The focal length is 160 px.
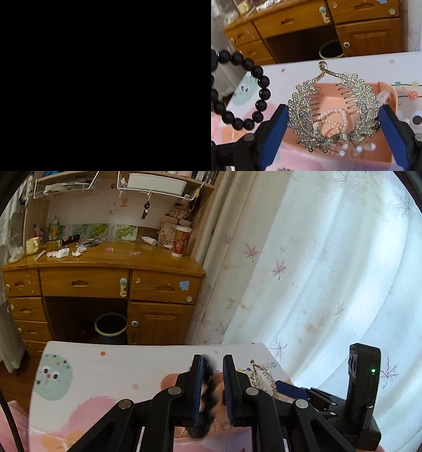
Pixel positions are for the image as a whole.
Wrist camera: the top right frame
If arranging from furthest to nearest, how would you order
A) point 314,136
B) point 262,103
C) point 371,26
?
point 371,26
point 262,103
point 314,136

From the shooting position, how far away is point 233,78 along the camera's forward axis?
121.8cm

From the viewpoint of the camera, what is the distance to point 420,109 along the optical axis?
22.0cm

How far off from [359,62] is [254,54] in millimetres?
946

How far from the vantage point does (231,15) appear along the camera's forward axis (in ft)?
2.98

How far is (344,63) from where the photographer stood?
36.3 centimetres

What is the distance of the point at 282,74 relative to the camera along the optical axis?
16.72 inches

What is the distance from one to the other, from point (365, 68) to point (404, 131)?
0.27m

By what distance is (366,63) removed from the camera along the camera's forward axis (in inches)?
13.26

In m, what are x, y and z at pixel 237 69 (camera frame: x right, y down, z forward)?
(-0.703, -0.117, 1.229)

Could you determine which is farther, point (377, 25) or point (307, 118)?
point (377, 25)

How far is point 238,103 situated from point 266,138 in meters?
0.40

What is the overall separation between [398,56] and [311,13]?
0.54m

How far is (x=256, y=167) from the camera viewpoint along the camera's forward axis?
0.07 meters

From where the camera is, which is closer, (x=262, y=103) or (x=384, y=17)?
(x=262, y=103)

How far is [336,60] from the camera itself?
0.38m

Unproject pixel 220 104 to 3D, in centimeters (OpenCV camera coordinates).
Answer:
(-9.6, 2.2, 13.2)
